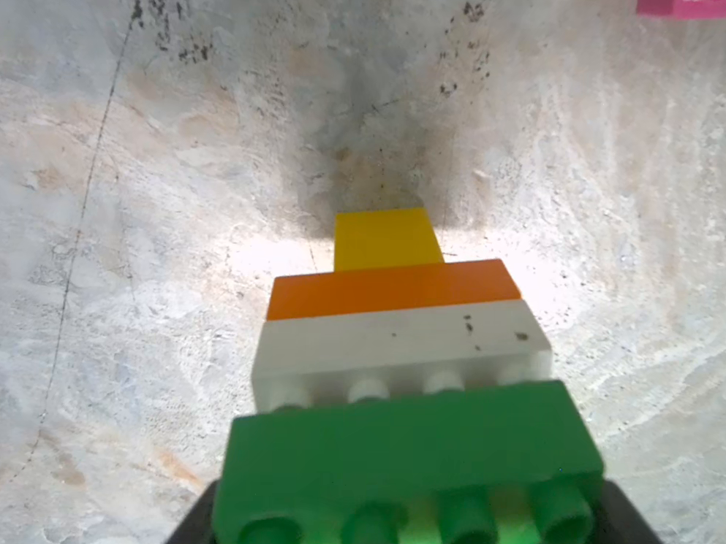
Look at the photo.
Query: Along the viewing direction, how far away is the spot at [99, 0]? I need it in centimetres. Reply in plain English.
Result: The scene depth at the spot at [99, 0] is 13.8 centimetres.
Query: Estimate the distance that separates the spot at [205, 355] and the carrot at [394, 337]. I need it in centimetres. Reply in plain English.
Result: The distance separating the spot at [205, 355] and the carrot at [394, 337] is roughly 11.1 centimetres.
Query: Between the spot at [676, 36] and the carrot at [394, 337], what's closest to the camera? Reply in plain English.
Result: Of the spot at [676, 36] and the carrot at [394, 337], the shallower in depth is the carrot at [394, 337].
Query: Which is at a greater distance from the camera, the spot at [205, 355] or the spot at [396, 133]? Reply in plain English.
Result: Comparing how far the spot at [205, 355] and the spot at [396, 133] are from the camera, the farther is the spot at [205, 355].
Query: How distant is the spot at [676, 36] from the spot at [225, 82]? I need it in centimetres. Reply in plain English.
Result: distance from the spot at [225, 82] to the spot at [676, 36] is roughly 14.4 centimetres
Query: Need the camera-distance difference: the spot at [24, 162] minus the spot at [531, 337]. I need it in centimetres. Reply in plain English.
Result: The difference in camera distance, the spot at [24, 162] minus the spot at [531, 337], is 5.3 centimetres.
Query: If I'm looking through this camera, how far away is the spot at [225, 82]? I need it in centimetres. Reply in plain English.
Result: In camera coordinates, the spot at [225, 82] has a depth of 15.0 centimetres.
